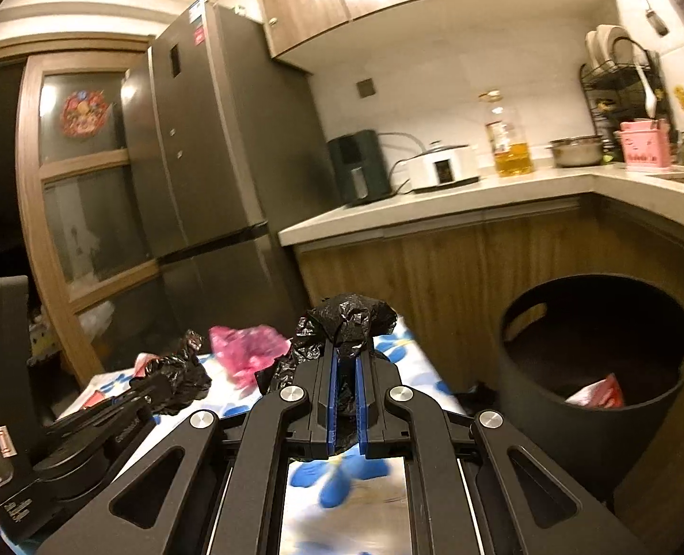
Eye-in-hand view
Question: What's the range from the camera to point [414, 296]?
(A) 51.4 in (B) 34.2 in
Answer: B

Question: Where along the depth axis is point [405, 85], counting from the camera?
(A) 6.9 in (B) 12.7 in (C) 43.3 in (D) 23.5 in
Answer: C

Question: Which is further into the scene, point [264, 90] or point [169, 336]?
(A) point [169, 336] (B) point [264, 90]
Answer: A

